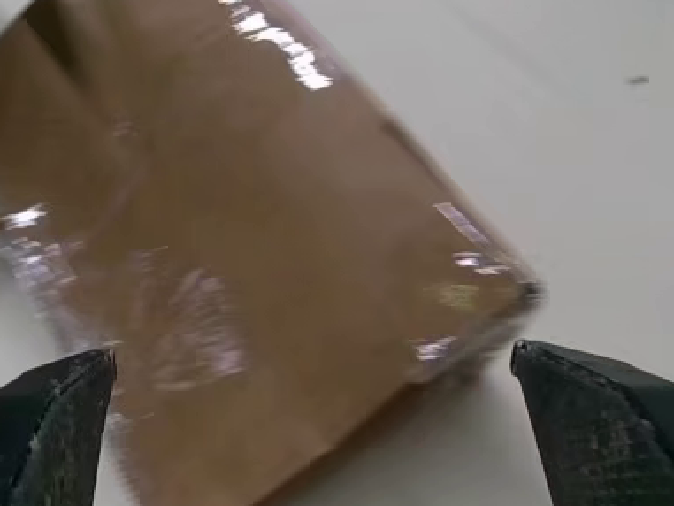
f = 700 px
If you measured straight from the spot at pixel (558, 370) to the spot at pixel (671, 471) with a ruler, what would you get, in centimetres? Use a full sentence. A straight line from the spot at pixel (558, 370) to the spot at pixel (671, 471) would be 2.5 centimetres long.
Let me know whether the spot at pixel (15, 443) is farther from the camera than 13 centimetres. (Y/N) N
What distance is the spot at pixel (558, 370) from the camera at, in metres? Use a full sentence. The distance between the lens and the spot at pixel (558, 370) is 0.094 metres.
